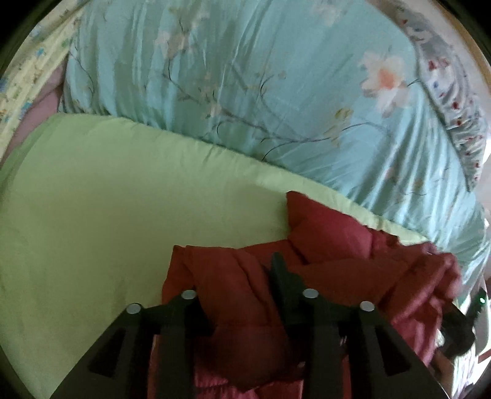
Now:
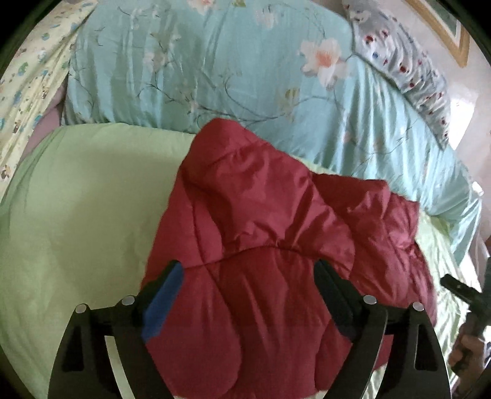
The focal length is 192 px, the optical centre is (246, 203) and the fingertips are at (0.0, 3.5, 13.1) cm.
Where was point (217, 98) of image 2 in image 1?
[248, 103]
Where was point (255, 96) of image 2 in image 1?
[298, 110]
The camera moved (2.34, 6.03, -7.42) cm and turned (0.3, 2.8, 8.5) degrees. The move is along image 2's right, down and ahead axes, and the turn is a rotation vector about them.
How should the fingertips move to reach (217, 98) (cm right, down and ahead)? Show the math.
Same point in image 1: (248, 103)
Lens distortion: too large to triangulate
Depth ≈ 28.4 cm
Right of the camera ≈ -4.8 cm
Down from the camera ≈ -17.6 cm
From the fingertips = (right, down, depth) - fingertips = (-4.8, -17.6, 28.4) - (0.0, 3.5, 13.1) = (-4.8, -21.1, 15.3) cm
Between the fingers? no
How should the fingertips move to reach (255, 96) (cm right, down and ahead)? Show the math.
Same point in image 1: (298, 110)
Lens distortion: too large to triangulate
Depth ≈ 27.2 cm
Right of the camera ≈ 1.5 cm
Down from the camera ≈ -17.1 cm
From the fingertips = (right, down, depth) - fingertips = (1.5, -17.1, 27.2) - (0.0, 3.5, 13.1) = (1.5, -20.6, 14.1) cm
Between the fingers? no
